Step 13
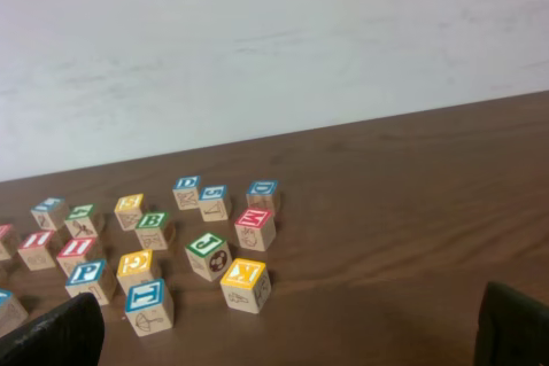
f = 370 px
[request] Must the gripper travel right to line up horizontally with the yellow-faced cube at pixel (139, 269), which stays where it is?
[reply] no
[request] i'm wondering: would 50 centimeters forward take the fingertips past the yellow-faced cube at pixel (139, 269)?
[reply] yes
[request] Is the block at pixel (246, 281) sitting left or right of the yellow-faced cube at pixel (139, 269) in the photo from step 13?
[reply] right
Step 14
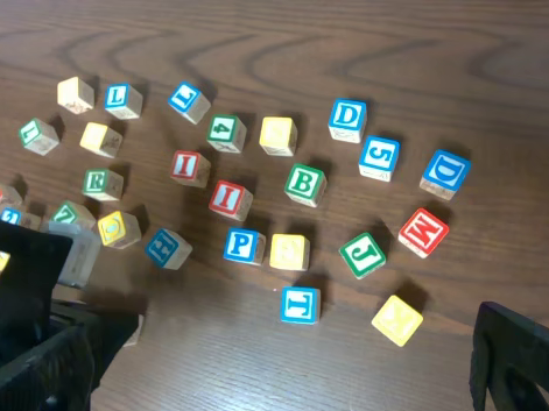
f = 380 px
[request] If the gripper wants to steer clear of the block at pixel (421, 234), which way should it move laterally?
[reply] left
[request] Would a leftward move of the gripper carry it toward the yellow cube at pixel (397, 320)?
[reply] no
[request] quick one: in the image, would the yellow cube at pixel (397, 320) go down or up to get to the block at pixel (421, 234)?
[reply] up
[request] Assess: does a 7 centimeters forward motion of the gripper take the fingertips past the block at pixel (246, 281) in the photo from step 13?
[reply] no
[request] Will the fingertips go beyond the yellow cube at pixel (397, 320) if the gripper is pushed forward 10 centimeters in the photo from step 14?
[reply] no
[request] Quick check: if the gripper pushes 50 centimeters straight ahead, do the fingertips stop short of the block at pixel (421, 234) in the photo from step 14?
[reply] no
